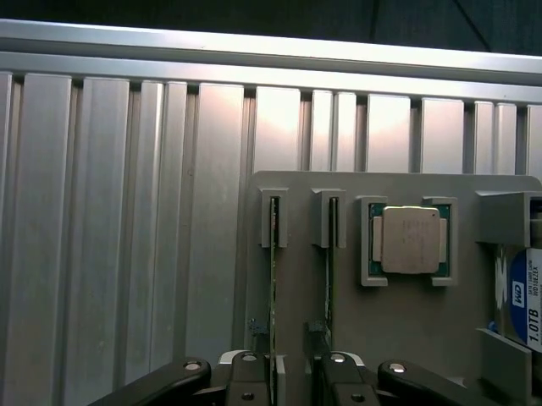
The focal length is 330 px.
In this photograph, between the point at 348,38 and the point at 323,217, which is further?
the point at 348,38

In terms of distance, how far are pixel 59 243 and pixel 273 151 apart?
0.158 m

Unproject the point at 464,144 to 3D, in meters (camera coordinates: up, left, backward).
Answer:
(0.046, -0.142, -0.243)

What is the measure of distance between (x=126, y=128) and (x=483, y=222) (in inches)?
10.02

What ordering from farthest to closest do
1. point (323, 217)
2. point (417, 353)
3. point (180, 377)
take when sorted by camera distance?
point (417, 353) → point (323, 217) → point (180, 377)

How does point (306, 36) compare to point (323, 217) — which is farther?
point (306, 36)

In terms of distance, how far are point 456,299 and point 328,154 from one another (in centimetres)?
13.4

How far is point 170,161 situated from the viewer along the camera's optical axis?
0.230 meters

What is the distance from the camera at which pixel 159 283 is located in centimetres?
22.6

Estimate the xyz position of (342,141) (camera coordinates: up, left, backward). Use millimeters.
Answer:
(46, -51, -237)

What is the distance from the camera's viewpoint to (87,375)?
22.1cm

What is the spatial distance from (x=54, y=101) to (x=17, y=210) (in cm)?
7.8

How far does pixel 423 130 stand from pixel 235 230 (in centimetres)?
15.2

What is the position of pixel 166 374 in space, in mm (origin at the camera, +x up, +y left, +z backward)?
(-48, 30, -94)

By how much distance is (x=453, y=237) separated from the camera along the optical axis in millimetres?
217

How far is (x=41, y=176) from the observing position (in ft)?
0.738

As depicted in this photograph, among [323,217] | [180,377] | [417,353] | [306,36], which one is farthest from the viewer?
[306,36]

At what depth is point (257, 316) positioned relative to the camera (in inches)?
8.86

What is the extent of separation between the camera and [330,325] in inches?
7.93

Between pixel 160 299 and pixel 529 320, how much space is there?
0.755 feet

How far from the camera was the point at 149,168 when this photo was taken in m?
0.229

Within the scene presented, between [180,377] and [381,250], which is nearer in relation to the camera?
[180,377]

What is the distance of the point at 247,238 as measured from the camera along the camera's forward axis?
0.227 m
